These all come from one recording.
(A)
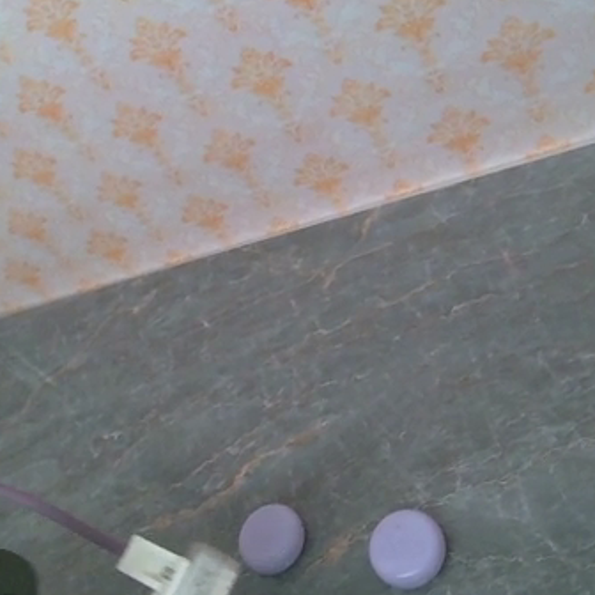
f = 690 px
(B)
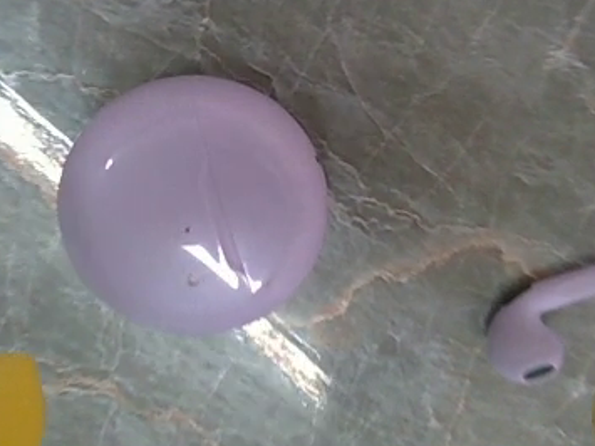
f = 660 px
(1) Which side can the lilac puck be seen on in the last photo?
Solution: left
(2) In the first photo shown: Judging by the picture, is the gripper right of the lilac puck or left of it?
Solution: left
